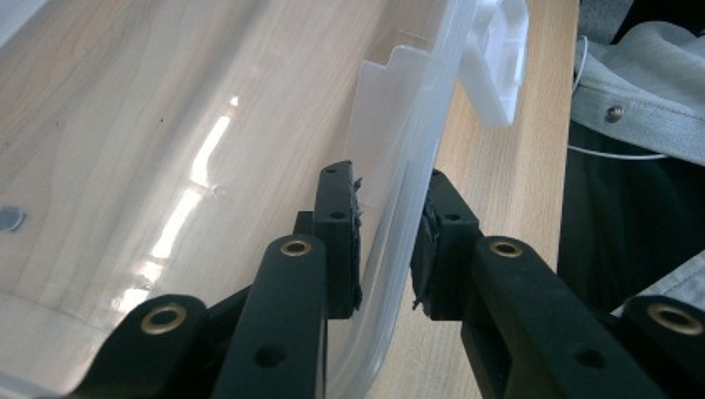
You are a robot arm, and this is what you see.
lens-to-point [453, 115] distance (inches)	8.3
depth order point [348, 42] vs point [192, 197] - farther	point [348, 42]
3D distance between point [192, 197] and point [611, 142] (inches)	9.6
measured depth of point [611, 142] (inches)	8.7
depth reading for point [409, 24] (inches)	9.2
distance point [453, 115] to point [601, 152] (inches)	3.8
